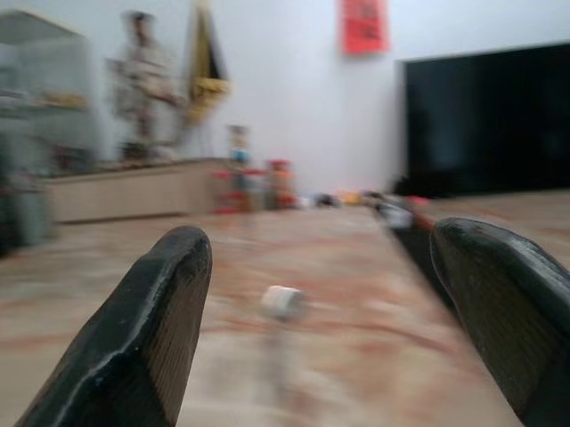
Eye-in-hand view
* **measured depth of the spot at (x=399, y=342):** 33.6 centimetres.
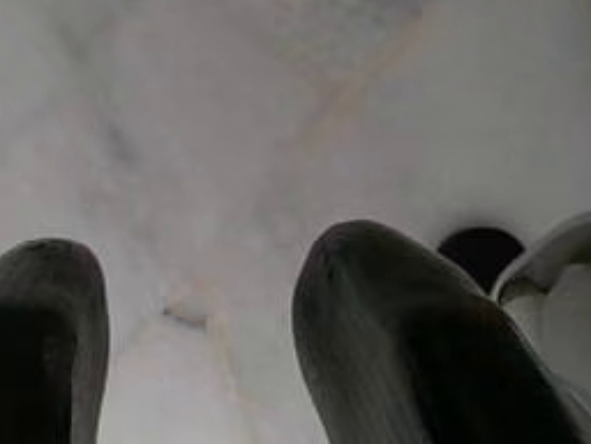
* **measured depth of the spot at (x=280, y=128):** 67.5 centimetres.
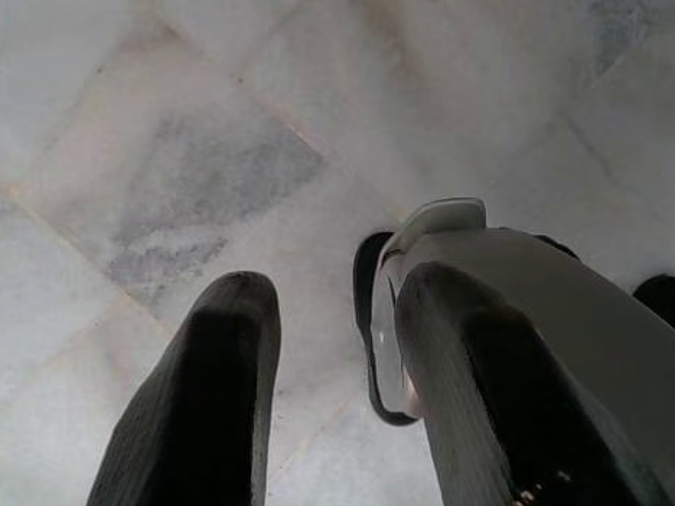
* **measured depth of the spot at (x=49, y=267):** 64.2 centimetres.
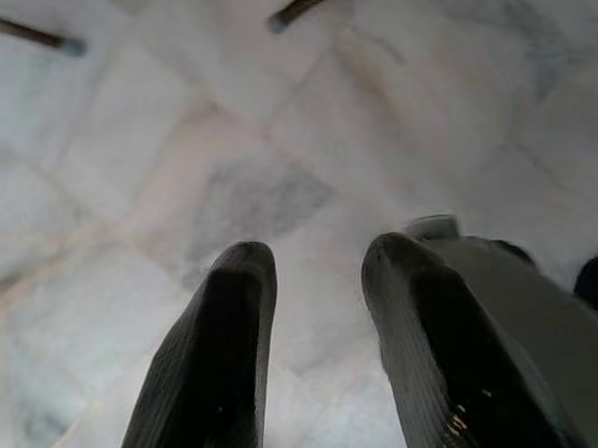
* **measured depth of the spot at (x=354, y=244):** 63.4 centimetres.
